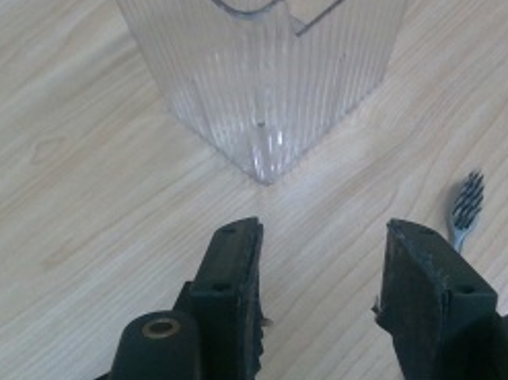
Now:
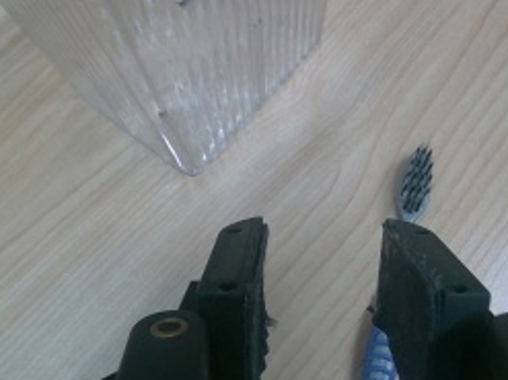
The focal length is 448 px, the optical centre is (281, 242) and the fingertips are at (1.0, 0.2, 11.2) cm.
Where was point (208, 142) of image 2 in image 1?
[284, 157]
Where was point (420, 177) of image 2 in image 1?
[472, 198]
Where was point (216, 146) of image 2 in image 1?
[290, 161]
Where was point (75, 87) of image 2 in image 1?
[168, 102]
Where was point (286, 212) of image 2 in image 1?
[349, 222]
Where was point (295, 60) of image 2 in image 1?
[361, 94]
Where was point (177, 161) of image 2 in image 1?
[258, 170]
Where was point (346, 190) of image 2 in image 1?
[403, 207]
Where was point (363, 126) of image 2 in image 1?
[419, 153]
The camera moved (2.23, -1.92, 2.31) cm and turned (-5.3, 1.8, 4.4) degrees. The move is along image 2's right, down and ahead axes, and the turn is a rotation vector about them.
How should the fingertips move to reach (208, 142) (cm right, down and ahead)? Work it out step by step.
In image 1: (284, 157)
Lens distortion: small
Without the rotation = (284, 157) rotated by (5.3, -1.8, -4.4) degrees = (262, 114)
Parallax in x = 262 - 208 = 54 px
Pixels from centre = 262 - 281 = -19 px
Depth = (focal length * move right - pixels from centre * move ahead) / parallax = (448 * 2.23 - (-19) * 2.31) / 54 = (999.04 - (-43.89)) / 54 = 1042.93 / 54 = 19.3 cm
Right of the camera = (x - centre x) * depth / focal length = (208 - 281) * 19.3 / 448 = -3.1 cm
Down from the camera = (y - centre y) * depth / focal length = (142 - 242) * 19.3 / 448 = -4.3 cm
Offset = (right, down, depth) - fingertips = (-3.1, -4.3, 19.3) - (1.0, 0.2, 11.2) = (-4.1, -4.5, 8.1) cm
Would closing now pinch that exact spot? no
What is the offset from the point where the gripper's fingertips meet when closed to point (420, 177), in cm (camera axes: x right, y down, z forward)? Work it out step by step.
In image 1: (472, 198)
Lens distortion: small
Without the rotation = (472, 198) rotated by (5.3, -1.8, -4.4) degrees = (453, 142)
Parallax in y = 142 - 177 = -35 px
Pixels from centre = 142 - 242 = -100 px
Depth = (focal length * move down - pixels from centre * move ahead) / parallax = (448 * (-1.92) - (-100) * 2.31) / (-35) = (-860.16 - (-231)) / (-35) = -629.16 / (-35) = 18.0 cm
Right of the camera = (x - centre x) * depth / focal length = (420 - 281) * 18.0 / 448 = 5.6 cm
Down from the camera = (y - centre y) * depth / focal length = (177 - 242) * 18.0 / 448 = -2.6 cm
Offset = (right, down, depth) - fingertips = (5.6, -2.6, 18.0) - (1.0, 0.2, 11.2) = (4.6, -2.8, 6.8) cm
Would closing now pinch that exact spot? no
